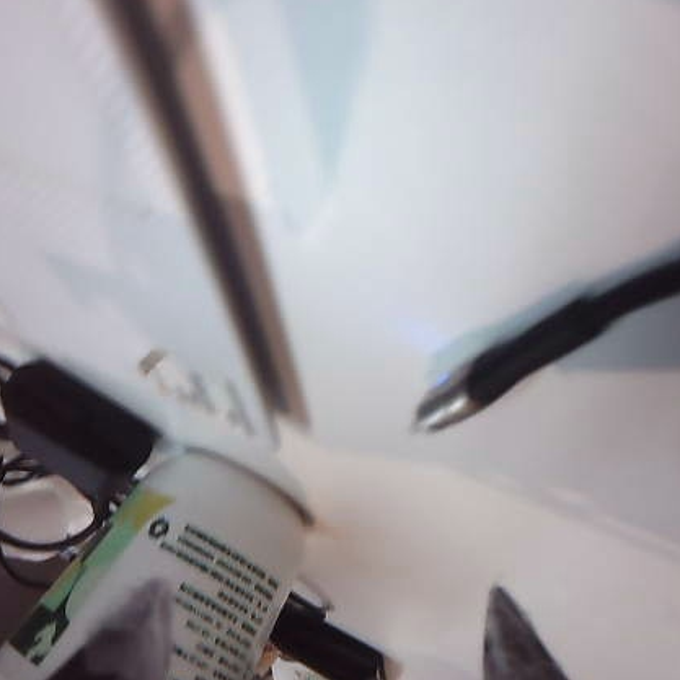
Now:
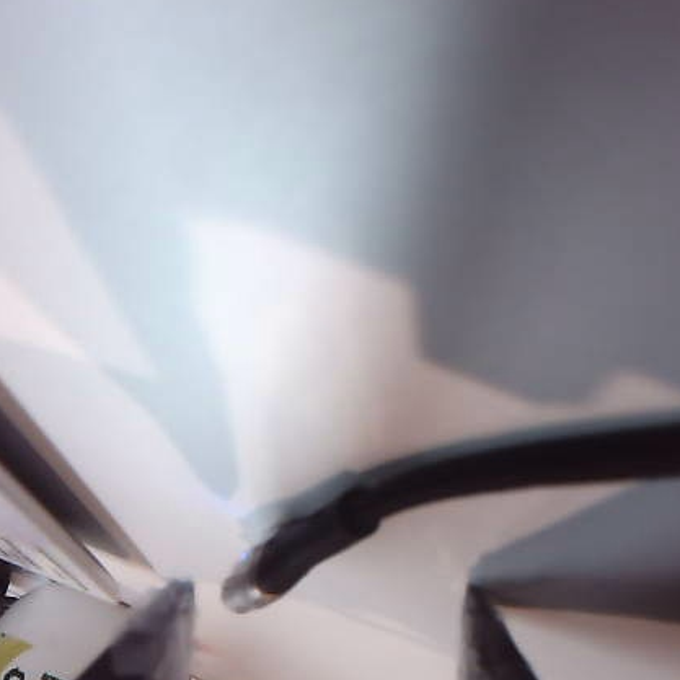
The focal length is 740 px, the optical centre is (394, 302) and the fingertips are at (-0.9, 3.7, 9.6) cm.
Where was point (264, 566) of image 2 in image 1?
[474, 377]
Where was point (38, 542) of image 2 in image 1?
[231, 374]
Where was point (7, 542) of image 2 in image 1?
[194, 380]
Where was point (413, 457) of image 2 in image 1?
[646, 258]
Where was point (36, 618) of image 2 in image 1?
[179, 478]
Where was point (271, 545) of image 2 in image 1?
[482, 359]
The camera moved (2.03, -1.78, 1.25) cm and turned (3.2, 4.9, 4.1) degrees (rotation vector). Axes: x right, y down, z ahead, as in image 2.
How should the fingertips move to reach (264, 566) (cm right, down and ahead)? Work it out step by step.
Same point in image 1: (474, 377)
Lens distortion: small
Without the rotation = (474, 377) rotated by (-3.2, -4.9, -4.1) degrees = (417, 415)
Shift in x = 417 - 264 = 153 px
Pixels from centre = 417 - 394 = 23 px
Depth = (focal length × move right - pixels from centre × move ahead) / shift = (740 × 2.03 - 23 × 1.25) / 153 = (1502.2 - 28.75) / 153 = 1473.45 / 153 = 9.6 cm
Right of the camera = (x - centre x) × depth / focal length = (264 - 394) × 9.6 / 740 = -1.7 cm
Down from the camera = (y - centre y) × depth / focal length = (566 - 302) × 9.6 / 740 = 3.4 cm
From the fingertips = (right, down, depth) - fingertips = (-1.7, 3.4, 9.6) - (-0.9, 3.7, 9.6) = (-0.8, -0.3, 0.0) cm
Between the fingers? yes
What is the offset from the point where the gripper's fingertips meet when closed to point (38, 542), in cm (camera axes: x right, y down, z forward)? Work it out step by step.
Same point in image 1: (231, 374)
Lens distortion: small
Without the rotation = (231, 374) rotated by (-3.2, -4.9, -4.1) degrees = (169, 432)
Shift in x = 169 - 38 = 131 px
Pixels from centre = 169 - 394 = -225 px
Depth = (focal length × move right - pixels from centre × move ahead) / shift = (740 × 2.03 - (-225) × 1.25) / 131 = (1502.2 - (-281.25)) / 131 = 1783.45 / 131 = 13.6 cm
Right of the camera = (x - centre x) × depth / focal length = (38 - 394) × 13.6 / 740 = -6.5 cm
Down from the camera = (y - centre y) × depth / focal length = (542 - 302) × 13.6 / 740 = 4.4 cm
From the fingertips = (right, down, depth) - fingertips = (-6.5, 4.4, 13.6) - (-0.9, 3.7, 9.6) = (-5.6, 0.7, 4.0) cm
Between the fingers? no
